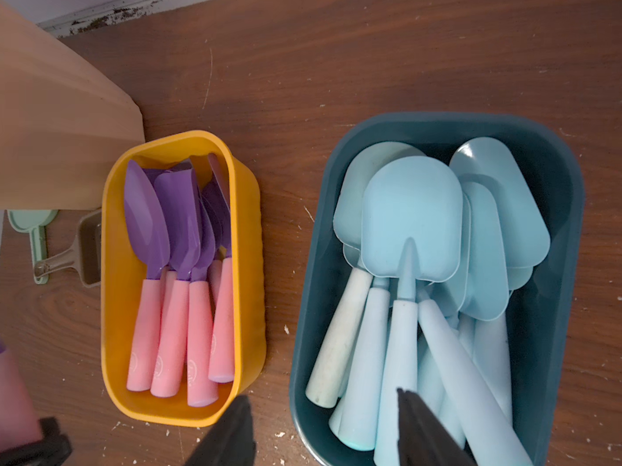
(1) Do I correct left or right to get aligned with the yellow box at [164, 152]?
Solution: left
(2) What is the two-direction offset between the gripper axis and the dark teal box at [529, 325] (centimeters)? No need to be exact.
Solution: 15 right, 5 down
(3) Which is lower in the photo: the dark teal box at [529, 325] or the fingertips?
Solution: the fingertips
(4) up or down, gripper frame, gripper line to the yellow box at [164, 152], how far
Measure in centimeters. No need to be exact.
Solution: 3 up
